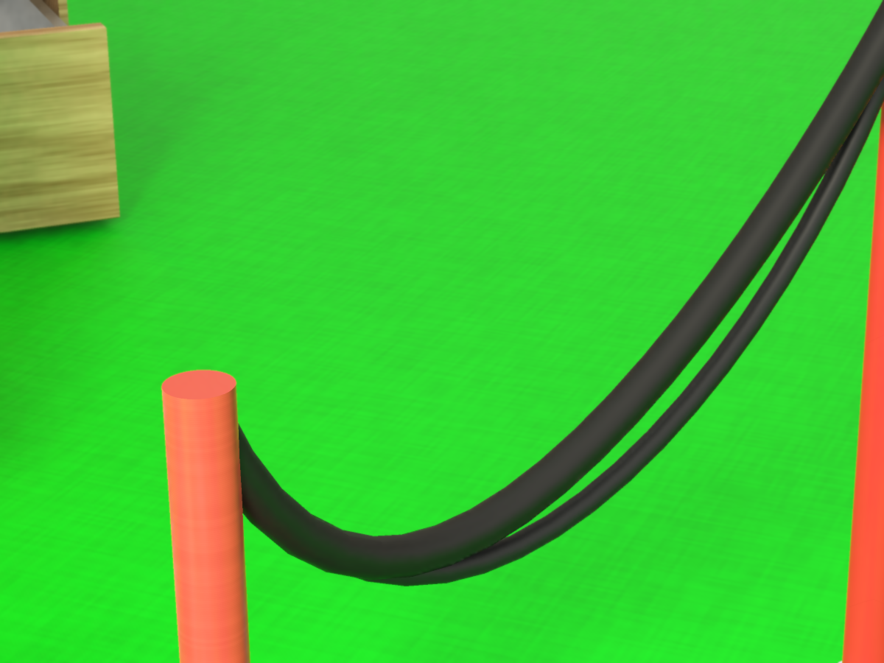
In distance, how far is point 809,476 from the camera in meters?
0.950

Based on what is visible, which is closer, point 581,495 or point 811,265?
point 581,495

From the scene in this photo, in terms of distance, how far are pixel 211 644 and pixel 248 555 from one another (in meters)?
0.362

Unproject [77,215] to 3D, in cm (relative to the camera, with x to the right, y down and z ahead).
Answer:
(-22.3, -7.1, 127.0)

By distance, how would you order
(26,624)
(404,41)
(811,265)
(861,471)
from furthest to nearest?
(404,41)
(811,265)
(26,624)
(861,471)

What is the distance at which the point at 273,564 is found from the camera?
34.50 inches

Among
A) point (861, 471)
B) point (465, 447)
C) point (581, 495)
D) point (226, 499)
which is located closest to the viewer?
point (226, 499)

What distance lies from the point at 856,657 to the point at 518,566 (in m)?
0.190

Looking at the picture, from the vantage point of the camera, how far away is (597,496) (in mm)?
607

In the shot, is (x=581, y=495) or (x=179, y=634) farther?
(x=581, y=495)

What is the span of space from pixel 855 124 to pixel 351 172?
2.532ft

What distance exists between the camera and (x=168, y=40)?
1731mm

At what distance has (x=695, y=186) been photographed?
4.427ft

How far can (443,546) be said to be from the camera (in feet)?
1.867

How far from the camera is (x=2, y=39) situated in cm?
121.6

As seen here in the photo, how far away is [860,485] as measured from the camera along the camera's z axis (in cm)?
69.7

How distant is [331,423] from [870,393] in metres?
0.381

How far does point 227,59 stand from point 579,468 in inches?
44.31

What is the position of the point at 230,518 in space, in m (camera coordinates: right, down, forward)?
(-0.052, 0.046, 0.513)

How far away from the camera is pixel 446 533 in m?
0.572

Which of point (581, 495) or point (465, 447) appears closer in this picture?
point (581, 495)

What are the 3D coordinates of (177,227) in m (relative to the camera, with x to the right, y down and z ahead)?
(-0.163, -0.064, 1.285)

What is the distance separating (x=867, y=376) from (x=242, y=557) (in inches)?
9.95
